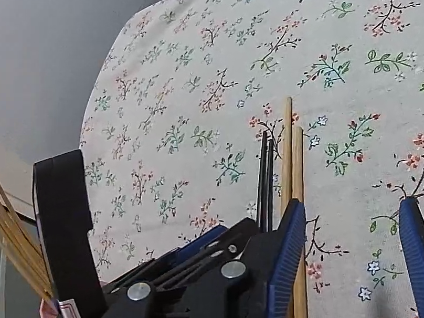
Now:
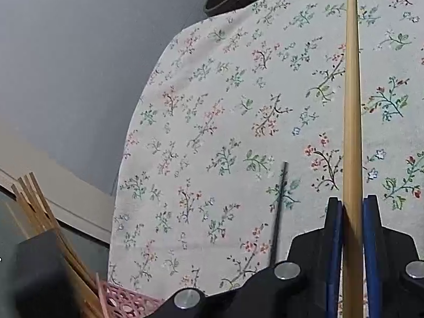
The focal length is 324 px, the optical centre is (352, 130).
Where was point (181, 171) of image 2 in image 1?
[133, 153]
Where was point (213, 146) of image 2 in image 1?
[163, 126]
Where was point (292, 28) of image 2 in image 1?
[239, 4]
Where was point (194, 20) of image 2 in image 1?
[147, 4]
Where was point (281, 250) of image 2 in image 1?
[228, 224]
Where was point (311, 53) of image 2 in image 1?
[257, 27]
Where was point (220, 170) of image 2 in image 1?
[170, 149]
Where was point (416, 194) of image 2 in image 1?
[359, 159]
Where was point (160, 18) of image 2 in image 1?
[115, 5]
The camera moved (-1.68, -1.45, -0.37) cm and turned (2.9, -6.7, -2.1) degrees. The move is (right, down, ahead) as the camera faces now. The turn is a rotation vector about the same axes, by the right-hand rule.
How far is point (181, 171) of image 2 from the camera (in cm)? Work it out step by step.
Same point in image 1: (133, 153)
Lens distortion: too large to triangulate
Depth ~ 39.0 cm
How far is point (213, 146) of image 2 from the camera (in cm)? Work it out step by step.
Same point in image 1: (163, 126)
Lens distortion: too large to triangulate
Depth ~ 38.2 cm
